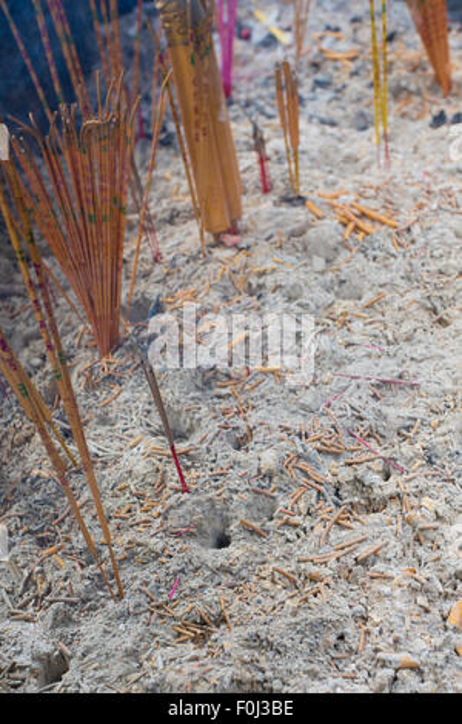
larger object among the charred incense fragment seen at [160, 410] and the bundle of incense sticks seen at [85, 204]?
bundle of incense sticks
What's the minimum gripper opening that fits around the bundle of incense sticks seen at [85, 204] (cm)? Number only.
7.3
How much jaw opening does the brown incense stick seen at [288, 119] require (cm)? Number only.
1.5
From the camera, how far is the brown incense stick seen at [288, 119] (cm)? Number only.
91.5
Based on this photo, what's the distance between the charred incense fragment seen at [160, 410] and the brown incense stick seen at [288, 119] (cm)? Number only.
35.3
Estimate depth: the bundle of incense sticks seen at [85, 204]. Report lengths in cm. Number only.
76.7
